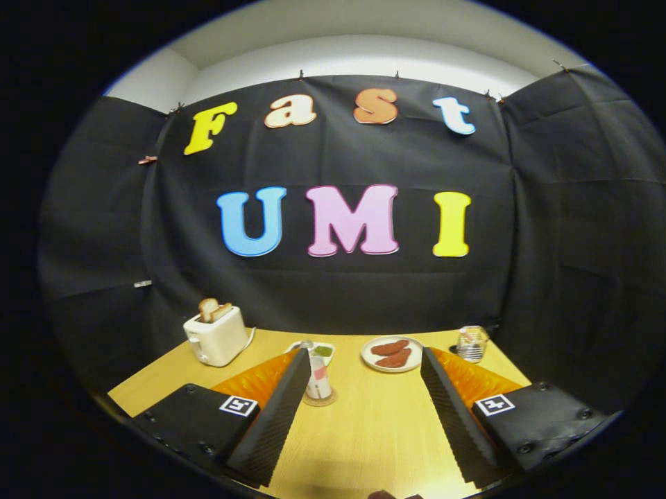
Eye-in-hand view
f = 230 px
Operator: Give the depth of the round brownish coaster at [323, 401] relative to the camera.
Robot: roughly 42.0cm
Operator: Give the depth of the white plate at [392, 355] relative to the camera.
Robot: roughly 59.5cm
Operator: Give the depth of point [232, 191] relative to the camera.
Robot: roughly 89.5cm
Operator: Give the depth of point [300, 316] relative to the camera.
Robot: roughly 91.1cm
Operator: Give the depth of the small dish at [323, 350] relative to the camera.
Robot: roughly 66.4cm
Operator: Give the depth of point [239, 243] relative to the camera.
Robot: roughly 91.1cm
